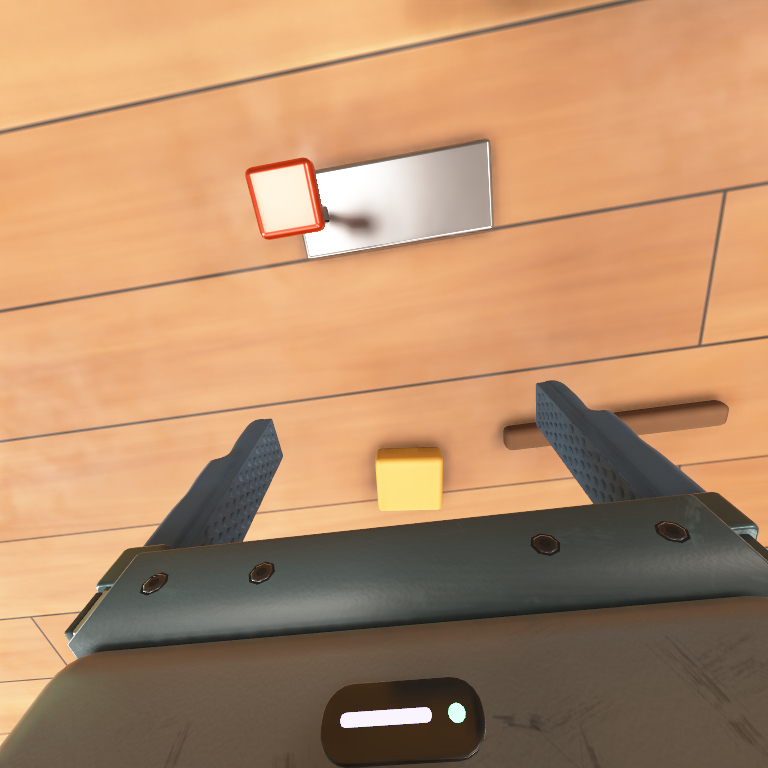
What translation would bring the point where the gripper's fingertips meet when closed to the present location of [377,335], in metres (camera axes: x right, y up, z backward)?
(-0.013, 0.050, -0.107)

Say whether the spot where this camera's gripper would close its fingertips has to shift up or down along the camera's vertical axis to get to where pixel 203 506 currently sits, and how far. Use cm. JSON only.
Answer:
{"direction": "down", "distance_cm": 2.0}

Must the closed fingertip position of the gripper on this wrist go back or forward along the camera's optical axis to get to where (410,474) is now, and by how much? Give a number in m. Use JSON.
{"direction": "forward", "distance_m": 0.129}

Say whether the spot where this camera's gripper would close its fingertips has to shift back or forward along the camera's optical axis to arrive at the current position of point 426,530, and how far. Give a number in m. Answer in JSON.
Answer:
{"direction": "back", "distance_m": 0.091}

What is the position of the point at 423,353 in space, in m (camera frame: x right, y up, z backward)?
(0.029, 0.022, -0.275)

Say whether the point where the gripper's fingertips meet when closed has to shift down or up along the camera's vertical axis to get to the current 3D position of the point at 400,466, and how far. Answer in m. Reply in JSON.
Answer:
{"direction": "down", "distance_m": 0.047}

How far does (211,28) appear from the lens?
0.676 ft

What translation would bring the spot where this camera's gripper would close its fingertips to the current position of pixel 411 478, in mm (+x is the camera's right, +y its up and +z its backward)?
(13, -57, -130)

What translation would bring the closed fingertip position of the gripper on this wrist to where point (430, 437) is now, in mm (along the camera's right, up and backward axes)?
(29, -27, -139)

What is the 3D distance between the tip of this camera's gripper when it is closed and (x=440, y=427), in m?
0.141

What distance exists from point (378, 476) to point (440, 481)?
4.8cm

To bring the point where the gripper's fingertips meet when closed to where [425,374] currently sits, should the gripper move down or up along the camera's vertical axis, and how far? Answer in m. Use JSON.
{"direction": "up", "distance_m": 0.023}

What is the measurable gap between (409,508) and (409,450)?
0.048 meters

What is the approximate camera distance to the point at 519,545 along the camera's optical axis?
66mm

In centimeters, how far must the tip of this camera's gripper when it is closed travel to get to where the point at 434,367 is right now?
12.3

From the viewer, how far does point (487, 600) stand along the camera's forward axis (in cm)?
5.7

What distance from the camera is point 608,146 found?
223 mm

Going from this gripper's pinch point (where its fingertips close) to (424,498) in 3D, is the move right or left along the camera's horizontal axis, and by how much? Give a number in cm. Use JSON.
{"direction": "right", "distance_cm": 2.4}

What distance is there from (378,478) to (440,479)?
4.8 cm

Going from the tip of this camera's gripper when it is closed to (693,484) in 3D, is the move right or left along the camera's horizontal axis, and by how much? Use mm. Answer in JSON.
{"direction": "right", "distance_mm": 65}
